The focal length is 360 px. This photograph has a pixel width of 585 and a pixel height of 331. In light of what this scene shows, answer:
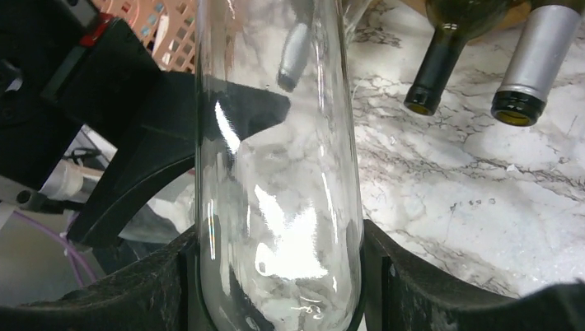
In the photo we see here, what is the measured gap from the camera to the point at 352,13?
30.3 cm

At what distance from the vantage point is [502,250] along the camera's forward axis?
32.7 cm

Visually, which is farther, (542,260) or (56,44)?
(542,260)

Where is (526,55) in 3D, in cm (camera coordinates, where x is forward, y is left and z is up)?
(21.3, -14.2, 6.7)

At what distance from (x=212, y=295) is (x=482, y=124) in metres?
0.348

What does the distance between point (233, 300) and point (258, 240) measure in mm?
19

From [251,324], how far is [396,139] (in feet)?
1.100

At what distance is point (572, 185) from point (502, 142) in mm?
71

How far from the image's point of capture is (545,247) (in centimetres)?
31.2

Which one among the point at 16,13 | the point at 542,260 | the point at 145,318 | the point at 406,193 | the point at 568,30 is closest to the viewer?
the point at 145,318

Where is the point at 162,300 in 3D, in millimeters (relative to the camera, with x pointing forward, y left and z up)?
(82, 30, -31)

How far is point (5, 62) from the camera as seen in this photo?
0.137 m

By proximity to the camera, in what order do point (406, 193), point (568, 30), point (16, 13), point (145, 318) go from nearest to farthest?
point (145, 318) < point (16, 13) < point (568, 30) < point (406, 193)

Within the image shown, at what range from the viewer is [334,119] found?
0.404ft

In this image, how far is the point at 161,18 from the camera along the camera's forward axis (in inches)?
21.95

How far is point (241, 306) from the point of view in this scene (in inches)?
4.08

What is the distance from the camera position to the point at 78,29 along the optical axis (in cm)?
16.0

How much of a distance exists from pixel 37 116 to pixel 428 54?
0.960ft

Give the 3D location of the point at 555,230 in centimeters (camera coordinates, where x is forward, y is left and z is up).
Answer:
(31.2, -23.9, -5.9)

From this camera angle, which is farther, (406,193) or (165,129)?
(406,193)

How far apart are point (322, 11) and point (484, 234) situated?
0.298 metres

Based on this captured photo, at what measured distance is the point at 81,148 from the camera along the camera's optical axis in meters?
0.639

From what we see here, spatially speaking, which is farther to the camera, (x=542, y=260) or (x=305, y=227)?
(x=542, y=260)
